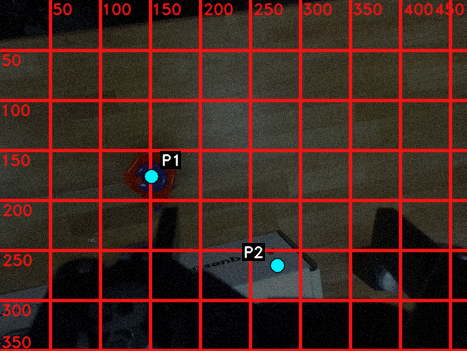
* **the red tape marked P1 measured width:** 5.5 cm
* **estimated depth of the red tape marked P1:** 39.7 cm
